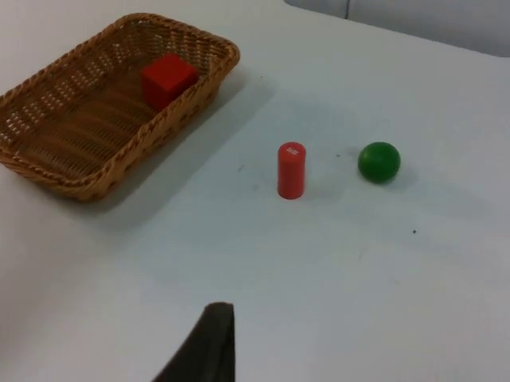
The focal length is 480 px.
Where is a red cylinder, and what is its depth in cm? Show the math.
Pixel: (292, 151)
Opposite edges: (278, 170), (305, 171)
Apparent size = sqrt((305 - 278)^2 + (171 - 170)^2) = 27 px
Physical size ≈ 2.7 cm
Distance from the camera = focal length * physical size / apparent size = 480 * 2.7 / 27 = 48.0 cm
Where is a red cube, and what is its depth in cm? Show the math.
Pixel: (169, 76)
Opposite edges: (144, 96), (186, 62)
Apparent size = sqrt((186 - 144)^2 + (96 - 62)^2) = 54 px
Physical size ≈ 6.7 cm
Distance from the camera = focal length * physical size / apparent size = 480 * 6.7 / 54 = 59.6 cm
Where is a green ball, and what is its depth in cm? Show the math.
Pixel: (379, 158)
Opposite edges: (358, 163), (400, 163)
Apparent size = 400 - 358 = 42 px
Physical size ≈ 4.3 cm
Distance from the camera = focal length * physical size / apparent size = 480 * 4.3 / 42 = 49.1 cm
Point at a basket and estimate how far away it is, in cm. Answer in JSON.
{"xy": [78, 125], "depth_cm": 59.9}
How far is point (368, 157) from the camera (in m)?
0.512
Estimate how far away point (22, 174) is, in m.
0.481
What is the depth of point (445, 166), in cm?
54.1
